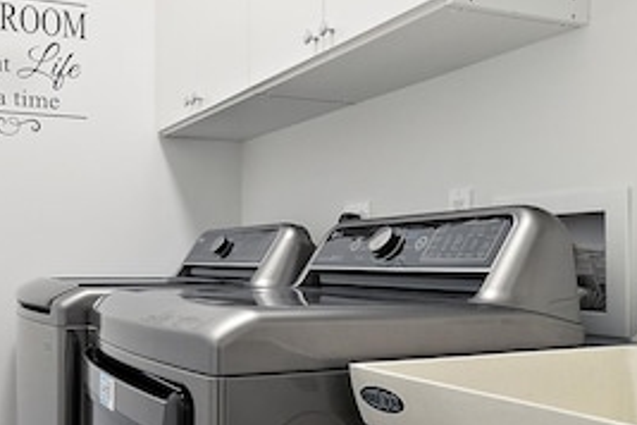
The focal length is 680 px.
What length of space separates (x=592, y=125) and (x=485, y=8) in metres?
0.33

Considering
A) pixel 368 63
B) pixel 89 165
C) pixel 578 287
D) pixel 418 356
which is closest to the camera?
pixel 418 356

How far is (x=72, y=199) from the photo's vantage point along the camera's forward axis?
232cm

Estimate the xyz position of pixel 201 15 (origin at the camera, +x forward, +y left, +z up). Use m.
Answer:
(2.18, 0.38, 0.62)

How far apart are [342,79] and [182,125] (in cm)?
71

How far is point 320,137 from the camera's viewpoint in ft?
7.52

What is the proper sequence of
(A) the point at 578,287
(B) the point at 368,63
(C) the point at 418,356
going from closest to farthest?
(C) the point at 418,356 → (A) the point at 578,287 → (B) the point at 368,63

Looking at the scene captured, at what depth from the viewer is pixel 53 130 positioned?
230 cm

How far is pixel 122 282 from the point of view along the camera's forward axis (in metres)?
1.82

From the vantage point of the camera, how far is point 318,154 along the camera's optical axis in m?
2.30

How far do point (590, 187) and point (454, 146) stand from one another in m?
0.38

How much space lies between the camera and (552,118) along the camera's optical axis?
5.20 feet

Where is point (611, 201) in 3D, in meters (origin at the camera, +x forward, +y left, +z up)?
(1.46, -0.54, 0.01)

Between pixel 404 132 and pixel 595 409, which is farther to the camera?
pixel 404 132

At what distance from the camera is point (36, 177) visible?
7.39 ft

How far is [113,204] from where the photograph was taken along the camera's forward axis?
240 cm

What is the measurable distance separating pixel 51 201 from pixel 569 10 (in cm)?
164

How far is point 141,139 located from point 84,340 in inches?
46.2

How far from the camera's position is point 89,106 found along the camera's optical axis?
238 cm

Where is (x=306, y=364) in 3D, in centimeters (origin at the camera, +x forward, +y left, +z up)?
(93, 2, -21)

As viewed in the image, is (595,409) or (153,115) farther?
(153,115)

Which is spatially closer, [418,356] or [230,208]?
[418,356]

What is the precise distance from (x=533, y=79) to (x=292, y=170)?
0.98 metres
